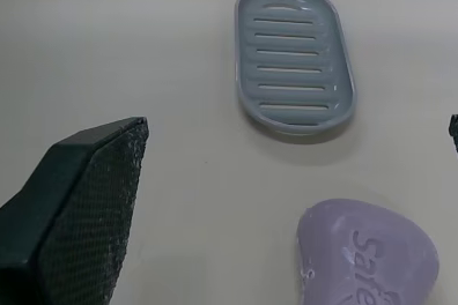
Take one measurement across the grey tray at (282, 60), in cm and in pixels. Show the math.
Real size: about 5.4 cm
Edges: (237, 60), (348, 60)
Size in pixels = 348 - 237 = 111 px
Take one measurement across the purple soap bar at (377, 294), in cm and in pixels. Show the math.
Real size: about 3.8 cm
Edges: (303, 285), (424, 300)
Size in pixels = sqrt((424 - 303)^2 + (300 - 285)^2) = 122 px
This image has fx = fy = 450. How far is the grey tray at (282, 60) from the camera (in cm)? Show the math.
Depth = focal length * real size / size in pixels = 450 * 5.4 / 111 = 21.9 cm
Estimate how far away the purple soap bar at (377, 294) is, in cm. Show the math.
Depth = focal length * real size / size in pixels = 450 * 3.8 / 122 = 14.0 cm
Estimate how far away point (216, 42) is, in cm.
23.3
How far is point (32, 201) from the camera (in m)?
0.063
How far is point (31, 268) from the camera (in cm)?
5.6
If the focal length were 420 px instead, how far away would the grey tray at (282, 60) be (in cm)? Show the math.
Depth = focal length * real size / size in pixels = 420 * 5.4 / 111 = 20.4 cm
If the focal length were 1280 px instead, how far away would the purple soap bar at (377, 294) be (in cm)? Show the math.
Depth = focal length * real size / size in pixels = 1280 * 3.8 / 122 = 39.9 cm
